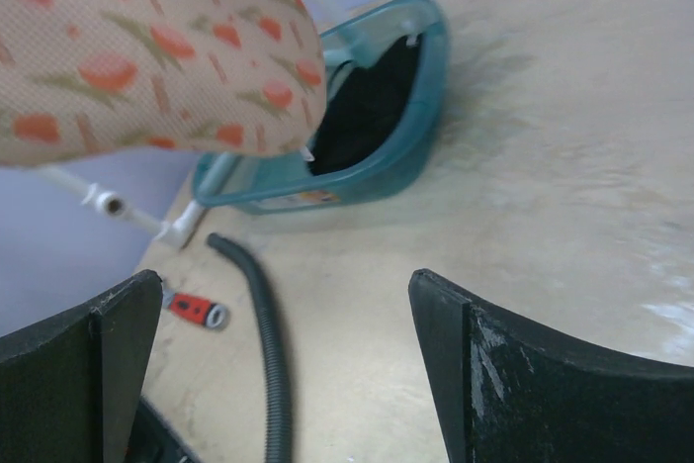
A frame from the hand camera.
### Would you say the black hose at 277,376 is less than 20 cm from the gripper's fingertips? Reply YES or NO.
NO

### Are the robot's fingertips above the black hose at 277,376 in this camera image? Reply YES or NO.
YES

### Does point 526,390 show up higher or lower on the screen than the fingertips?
lower

